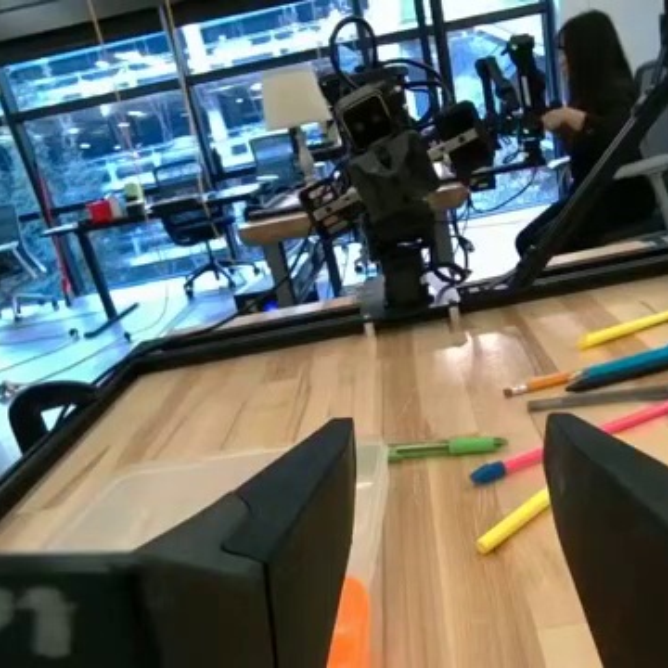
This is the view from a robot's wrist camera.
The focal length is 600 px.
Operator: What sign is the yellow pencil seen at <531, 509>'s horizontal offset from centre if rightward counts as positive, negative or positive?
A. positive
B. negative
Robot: A.
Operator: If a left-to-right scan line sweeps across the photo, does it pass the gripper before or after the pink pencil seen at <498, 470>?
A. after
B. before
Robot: B.
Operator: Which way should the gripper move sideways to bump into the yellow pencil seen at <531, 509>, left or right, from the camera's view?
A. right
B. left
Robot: A.
